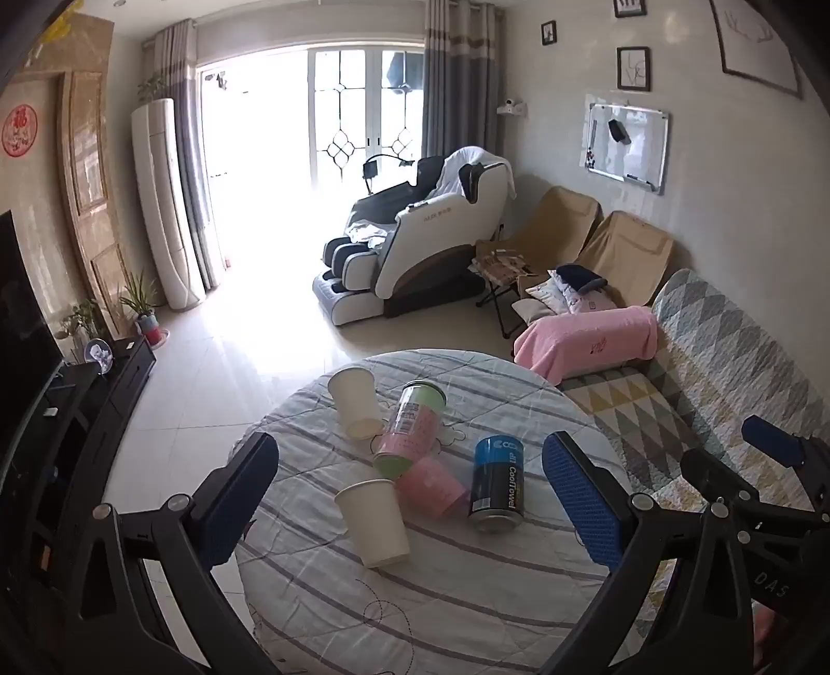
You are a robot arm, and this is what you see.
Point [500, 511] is five centimetres above the tabletop.
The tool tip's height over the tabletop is twenty-six centimetres.
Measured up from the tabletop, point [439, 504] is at four centimetres.
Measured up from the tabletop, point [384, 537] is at five centimetres.
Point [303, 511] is zero centimetres above the tabletop.
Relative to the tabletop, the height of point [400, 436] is six centimetres.
